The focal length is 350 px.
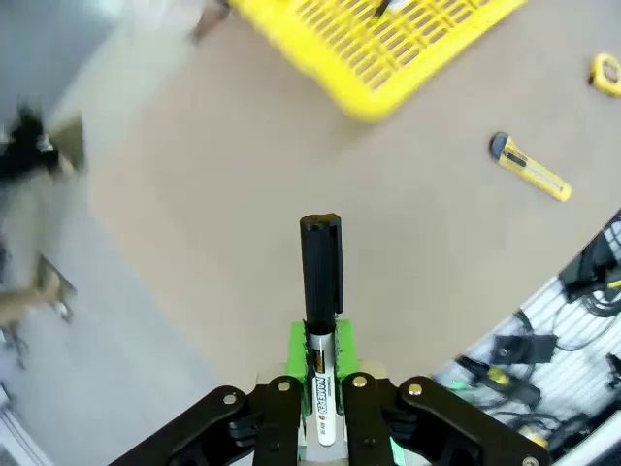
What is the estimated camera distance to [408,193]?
1.459ft

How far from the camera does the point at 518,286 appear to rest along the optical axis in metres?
0.439

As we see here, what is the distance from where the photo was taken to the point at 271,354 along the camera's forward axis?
0.521 m

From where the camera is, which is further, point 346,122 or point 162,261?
point 162,261

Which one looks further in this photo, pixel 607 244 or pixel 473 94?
pixel 607 244

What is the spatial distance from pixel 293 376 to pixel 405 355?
420mm

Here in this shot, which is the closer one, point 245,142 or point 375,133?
point 375,133

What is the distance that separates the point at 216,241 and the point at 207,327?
0.144m

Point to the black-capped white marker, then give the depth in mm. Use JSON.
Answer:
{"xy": [320, 272], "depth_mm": 128}

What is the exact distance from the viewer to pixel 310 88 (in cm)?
43.9

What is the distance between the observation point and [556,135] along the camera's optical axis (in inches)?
15.48

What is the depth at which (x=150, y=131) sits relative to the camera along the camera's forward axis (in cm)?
48.7

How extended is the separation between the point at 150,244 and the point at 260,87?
29.3cm

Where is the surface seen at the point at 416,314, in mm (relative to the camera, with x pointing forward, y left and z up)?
(471, -151, -109)

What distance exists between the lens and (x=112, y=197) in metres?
0.520

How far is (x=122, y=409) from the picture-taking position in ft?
3.802

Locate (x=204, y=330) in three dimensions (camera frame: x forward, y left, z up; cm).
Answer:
(53.3, 16.8, -15.1)

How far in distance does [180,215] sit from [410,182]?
333 mm
